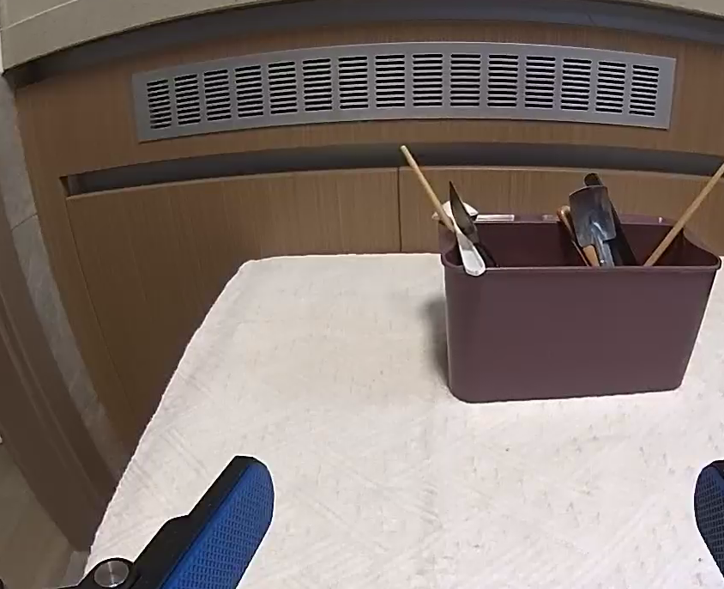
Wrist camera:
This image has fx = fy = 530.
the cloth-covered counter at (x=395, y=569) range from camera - 24.8 centimetres.
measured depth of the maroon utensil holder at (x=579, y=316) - 31.3 centimetres.
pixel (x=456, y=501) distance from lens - 28.3 centimetres.
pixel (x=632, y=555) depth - 22.9 centimetres.
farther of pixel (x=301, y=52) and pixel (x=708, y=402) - Pixel (x=301, y=52).
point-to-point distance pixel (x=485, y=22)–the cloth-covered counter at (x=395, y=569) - 47.3 centimetres.
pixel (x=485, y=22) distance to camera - 46.1 centimetres.
